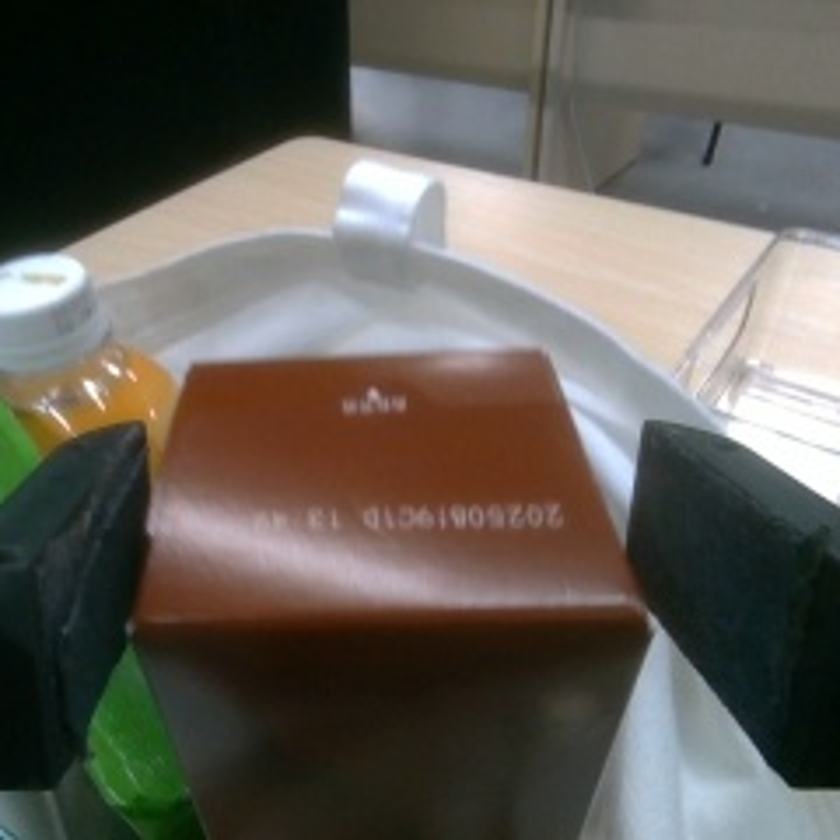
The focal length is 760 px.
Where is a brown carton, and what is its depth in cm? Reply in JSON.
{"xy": [369, 474], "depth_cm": 9.3}
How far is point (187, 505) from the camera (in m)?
0.077
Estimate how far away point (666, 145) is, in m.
2.248
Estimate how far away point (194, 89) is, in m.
1.505
